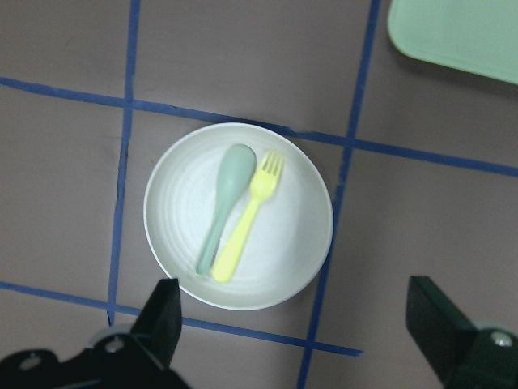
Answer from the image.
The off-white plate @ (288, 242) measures 0.199 m across.
